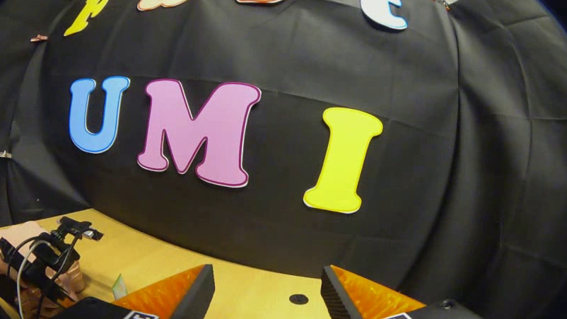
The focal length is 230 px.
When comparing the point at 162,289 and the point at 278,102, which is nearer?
the point at 162,289

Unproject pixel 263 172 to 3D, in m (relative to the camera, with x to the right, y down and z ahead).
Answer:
(-0.052, 0.038, 0.585)

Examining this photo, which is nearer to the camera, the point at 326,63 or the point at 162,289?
the point at 162,289

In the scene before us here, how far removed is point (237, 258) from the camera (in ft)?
2.16

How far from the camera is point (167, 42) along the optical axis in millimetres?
563

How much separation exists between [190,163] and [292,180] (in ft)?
0.94

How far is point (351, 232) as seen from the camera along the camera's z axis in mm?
588

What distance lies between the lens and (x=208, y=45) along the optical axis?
1.835 ft

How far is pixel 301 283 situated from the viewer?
608 millimetres

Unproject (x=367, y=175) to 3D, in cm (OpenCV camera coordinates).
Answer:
(22.2, 4.7, 56.6)

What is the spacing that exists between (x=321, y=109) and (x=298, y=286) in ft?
1.92

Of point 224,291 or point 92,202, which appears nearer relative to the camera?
point 224,291

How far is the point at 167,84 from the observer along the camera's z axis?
1.868 ft

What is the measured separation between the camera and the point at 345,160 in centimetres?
56.3

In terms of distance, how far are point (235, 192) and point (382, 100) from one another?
0.49 metres

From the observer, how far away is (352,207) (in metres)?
0.58

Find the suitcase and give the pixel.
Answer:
(19,235)

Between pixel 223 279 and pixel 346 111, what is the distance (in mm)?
640
